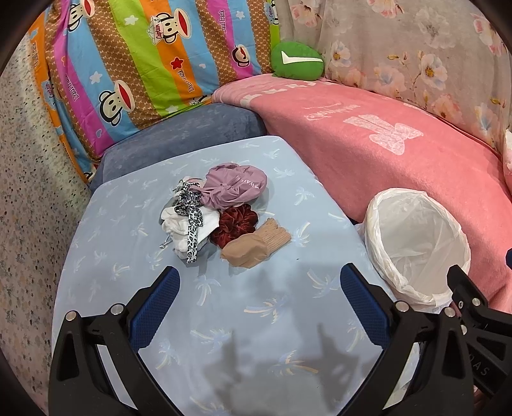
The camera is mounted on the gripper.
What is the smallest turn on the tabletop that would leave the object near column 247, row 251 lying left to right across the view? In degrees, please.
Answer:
About 40 degrees
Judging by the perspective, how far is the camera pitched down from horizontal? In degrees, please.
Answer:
About 45 degrees
